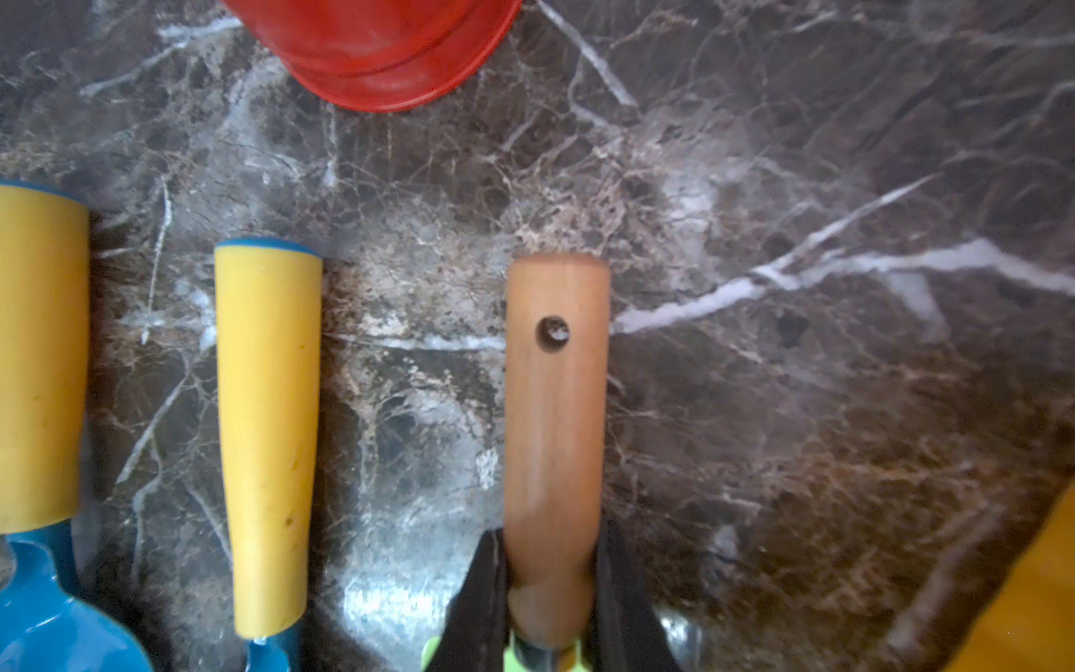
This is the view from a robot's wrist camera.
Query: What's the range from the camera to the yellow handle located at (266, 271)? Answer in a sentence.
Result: The distance between the lens and the yellow handle located at (266, 271) is 9.9 cm.
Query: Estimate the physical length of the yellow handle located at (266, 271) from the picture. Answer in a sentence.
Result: The longest measurement of the yellow handle located at (266, 271) is around 10.1 cm.
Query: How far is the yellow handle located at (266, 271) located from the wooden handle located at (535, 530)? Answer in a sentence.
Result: The distance of the yellow handle located at (266, 271) from the wooden handle located at (535, 530) is about 9.2 cm.
